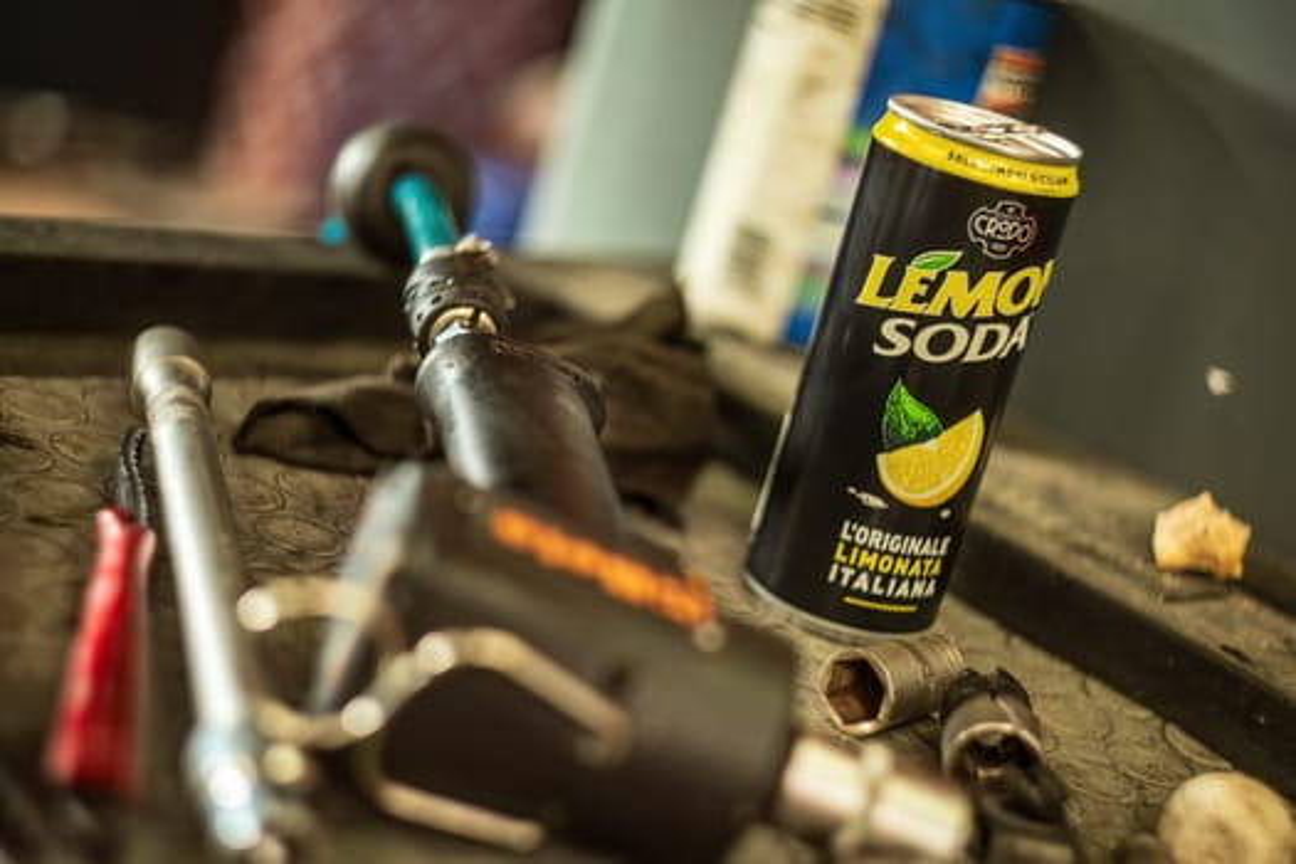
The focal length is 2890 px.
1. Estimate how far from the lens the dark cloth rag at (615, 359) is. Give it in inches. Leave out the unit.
37.7
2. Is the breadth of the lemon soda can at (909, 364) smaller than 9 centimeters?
Yes
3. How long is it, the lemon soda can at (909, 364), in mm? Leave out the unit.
153
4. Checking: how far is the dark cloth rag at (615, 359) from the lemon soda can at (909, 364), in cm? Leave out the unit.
16.2
